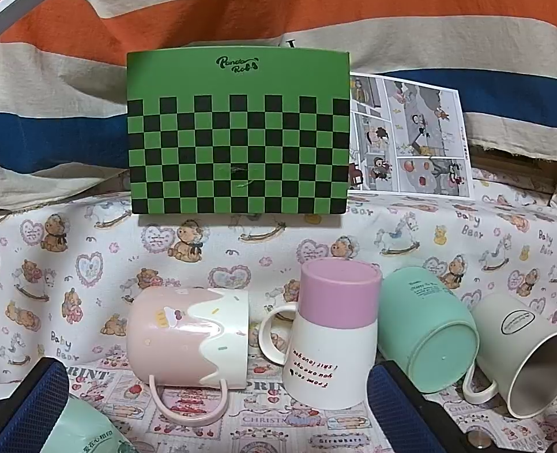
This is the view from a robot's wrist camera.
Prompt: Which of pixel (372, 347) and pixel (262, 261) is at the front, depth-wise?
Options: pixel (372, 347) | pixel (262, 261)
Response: pixel (372, 347)

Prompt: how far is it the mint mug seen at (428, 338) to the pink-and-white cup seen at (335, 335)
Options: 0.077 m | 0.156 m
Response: 0.077 m

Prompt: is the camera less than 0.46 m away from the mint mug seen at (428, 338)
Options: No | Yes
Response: Yes

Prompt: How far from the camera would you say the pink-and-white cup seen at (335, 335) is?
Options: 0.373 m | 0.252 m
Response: 0.252 m

